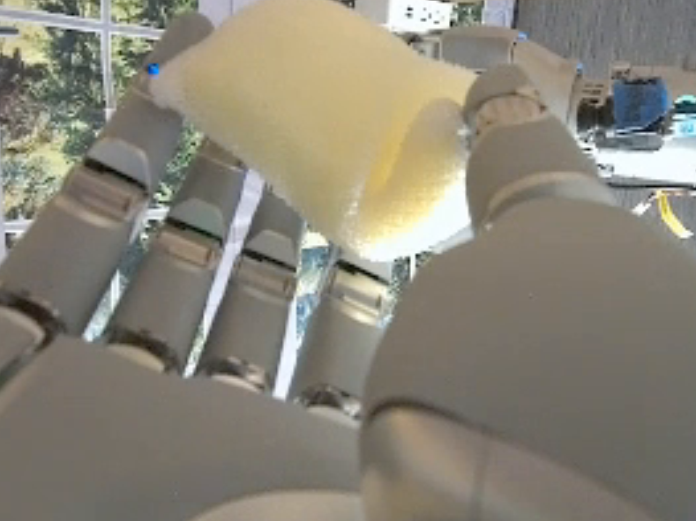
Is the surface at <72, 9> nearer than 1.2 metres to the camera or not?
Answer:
yes
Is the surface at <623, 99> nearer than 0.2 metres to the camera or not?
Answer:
no
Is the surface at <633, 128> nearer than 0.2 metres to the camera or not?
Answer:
no
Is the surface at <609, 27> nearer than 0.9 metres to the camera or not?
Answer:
no
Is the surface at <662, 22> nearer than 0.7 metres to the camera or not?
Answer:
no
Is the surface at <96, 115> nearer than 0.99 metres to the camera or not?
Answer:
yes
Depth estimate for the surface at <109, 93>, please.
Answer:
Approximately 0.658 metres.
